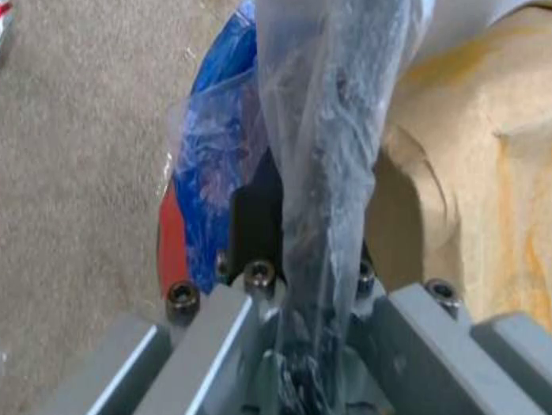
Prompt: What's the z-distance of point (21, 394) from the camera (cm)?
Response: 29.7 cm.

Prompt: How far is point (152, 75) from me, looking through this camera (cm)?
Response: 43.4 cm.

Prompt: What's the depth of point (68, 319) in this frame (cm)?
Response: 33.1 cm.

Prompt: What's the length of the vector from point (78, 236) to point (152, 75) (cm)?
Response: 16.5 cm.

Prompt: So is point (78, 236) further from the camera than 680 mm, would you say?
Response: No.

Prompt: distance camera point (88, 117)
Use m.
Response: 0.368 m.

